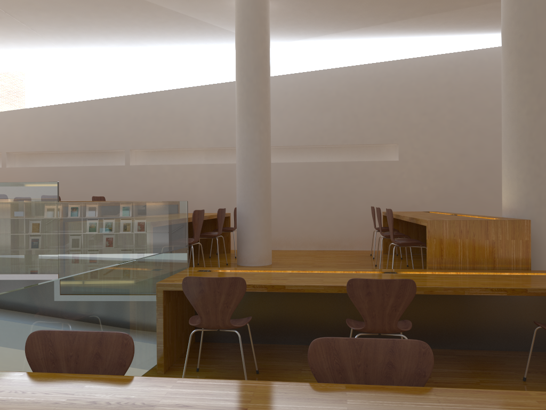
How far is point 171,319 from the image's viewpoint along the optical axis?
328cm

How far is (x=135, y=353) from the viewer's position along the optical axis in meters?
3.00

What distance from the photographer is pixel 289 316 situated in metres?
3.75

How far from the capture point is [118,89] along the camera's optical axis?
792cm

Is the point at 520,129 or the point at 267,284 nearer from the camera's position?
the point at 267,284

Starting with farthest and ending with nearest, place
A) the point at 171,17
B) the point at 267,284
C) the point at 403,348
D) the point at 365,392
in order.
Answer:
the point at 171,17
the point at 267,284
the point at 403,348
the point at 365,392

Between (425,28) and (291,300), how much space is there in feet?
16.0

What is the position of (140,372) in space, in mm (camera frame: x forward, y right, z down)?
(3060, -857, 1082)

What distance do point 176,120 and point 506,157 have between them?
5144 millimetres

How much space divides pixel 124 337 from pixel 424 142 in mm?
6437

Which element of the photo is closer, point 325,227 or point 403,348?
point 403,348

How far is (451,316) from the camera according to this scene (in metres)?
3.60

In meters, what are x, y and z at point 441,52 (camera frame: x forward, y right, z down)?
(7.29, 2.59, -2.35)

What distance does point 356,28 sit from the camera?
670cm

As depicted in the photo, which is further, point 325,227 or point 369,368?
point 325,227

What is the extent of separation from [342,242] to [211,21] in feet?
12.4

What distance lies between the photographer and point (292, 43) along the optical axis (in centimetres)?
739

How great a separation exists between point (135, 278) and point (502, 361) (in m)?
2.59

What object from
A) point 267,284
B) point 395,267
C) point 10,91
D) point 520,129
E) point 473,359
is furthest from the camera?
point 10,91

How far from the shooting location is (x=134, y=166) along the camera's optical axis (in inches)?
306

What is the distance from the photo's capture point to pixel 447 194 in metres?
7.18

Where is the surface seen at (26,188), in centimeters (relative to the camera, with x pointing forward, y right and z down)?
(394, -205, -14)

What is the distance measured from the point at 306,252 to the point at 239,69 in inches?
114
